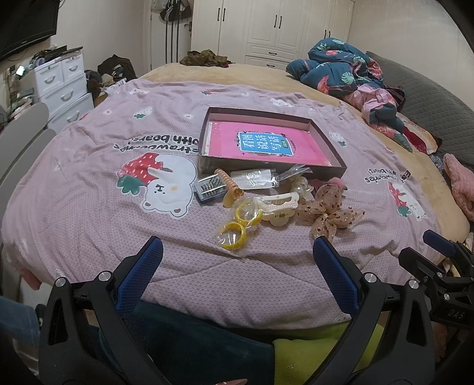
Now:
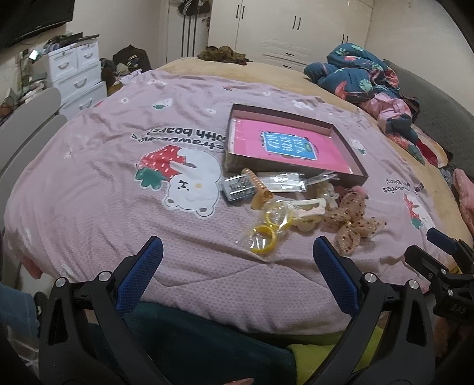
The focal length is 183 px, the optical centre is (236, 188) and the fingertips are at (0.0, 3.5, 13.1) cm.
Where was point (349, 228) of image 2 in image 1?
[324, 220]
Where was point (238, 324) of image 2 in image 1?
[215, 318]
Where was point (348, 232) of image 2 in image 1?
[323, 224]
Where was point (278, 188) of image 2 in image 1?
[249, 185]
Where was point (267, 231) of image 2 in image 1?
[237, 227]
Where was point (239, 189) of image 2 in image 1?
[210, 189]
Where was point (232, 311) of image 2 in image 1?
[207, 305]
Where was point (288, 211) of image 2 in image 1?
[257, 206]
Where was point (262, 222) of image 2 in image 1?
[232, 219]
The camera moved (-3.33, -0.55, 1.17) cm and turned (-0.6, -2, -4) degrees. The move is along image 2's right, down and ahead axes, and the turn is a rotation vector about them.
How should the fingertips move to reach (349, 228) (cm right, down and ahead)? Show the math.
Match in image 1: (324, 220)
Lens distortion: too large to triangulate
Estimated depth ≈ 23.9 cm
Right of the camera ≈ 17.4 cm
Down from the camera ≈ 6.2 cm
Offset = (right, down, depth) − fingertips = (17.4, 6.2, 23.9) − (0.0, 3.5, 13.1) = (17.4, 2.7, 10.8) cm
Is that point where the fingertips would close? no
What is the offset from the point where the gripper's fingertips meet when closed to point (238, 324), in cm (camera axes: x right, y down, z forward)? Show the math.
Match in image 1: (215, 318)
Lens distortion: too large to triangulate
Estimated depth ≈ 17.2 cm
Right of the camera ≈ 0.2 cm
Down from the camera ≈ 16.0 cm
Offset = (right, down, depth) − fingertips = (0.2, 16.0, 17.2) − (0.0, 3.5, 13.1) = (0.2, 12.5, 4.1) cm
Is that point where the fingertips would close? no
